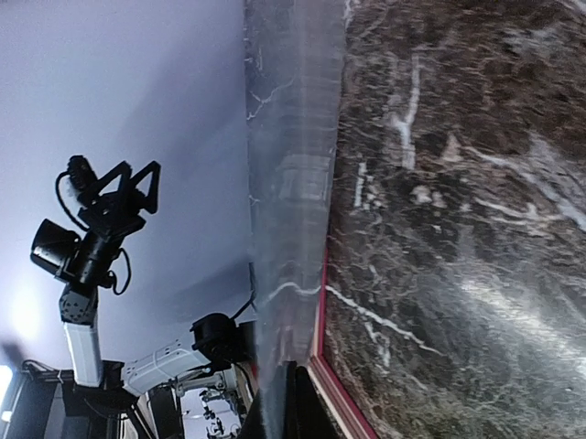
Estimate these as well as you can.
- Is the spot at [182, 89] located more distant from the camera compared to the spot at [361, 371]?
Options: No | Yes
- Yes
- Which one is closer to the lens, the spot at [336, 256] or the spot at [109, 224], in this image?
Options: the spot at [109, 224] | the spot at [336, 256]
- the spot at [336, 256]
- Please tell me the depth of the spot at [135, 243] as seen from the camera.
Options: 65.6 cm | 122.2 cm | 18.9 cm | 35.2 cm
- 65.6 cm
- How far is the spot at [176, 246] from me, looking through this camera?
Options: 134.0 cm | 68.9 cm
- 68.9 cm
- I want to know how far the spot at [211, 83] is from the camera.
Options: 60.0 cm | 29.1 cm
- 60.0 cm
